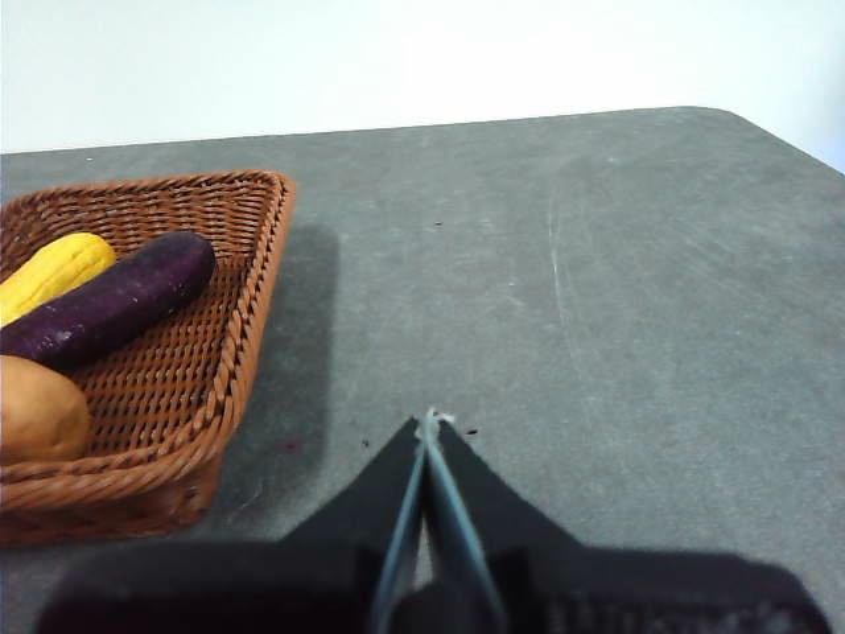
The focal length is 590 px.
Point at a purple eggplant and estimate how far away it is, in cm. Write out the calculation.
Pixel: (83, 324)
Opposite edges: (94, 278), (130, 340)
Apparent size = sqrt((130 - 94)^2 + (340 - 278)^2) = 72 px
Real size: about 3.8 cm
Depth = focal length * real size / apparent size = 590 * 3.8 / 72 = 31.1 cm
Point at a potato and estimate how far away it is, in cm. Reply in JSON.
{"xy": [45, 419], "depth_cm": 24.3}
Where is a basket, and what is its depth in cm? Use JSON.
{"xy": [168, 395], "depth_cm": 31.1}
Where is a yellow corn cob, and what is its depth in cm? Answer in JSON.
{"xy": [71, 258], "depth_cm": 35.7}
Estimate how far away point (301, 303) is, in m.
0.41
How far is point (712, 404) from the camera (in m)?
0.31
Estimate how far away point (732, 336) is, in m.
0.35
